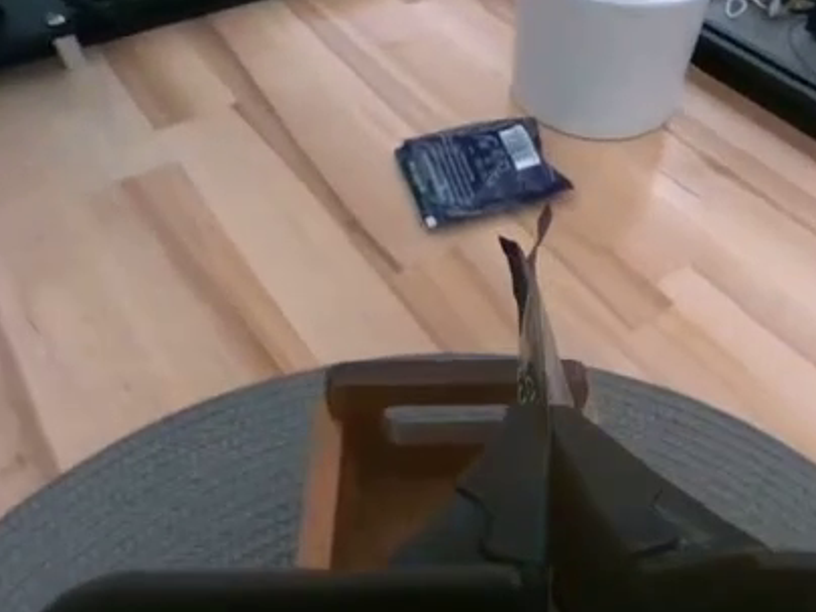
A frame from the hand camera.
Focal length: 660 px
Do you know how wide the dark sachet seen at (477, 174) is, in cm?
6.3cm wide.
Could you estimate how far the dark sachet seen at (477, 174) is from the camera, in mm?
Somewhere near 314mm.
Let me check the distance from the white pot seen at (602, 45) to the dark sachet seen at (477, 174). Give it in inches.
Approximately 3.3in.
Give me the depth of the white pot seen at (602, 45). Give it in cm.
Estimated at 31.0cm.
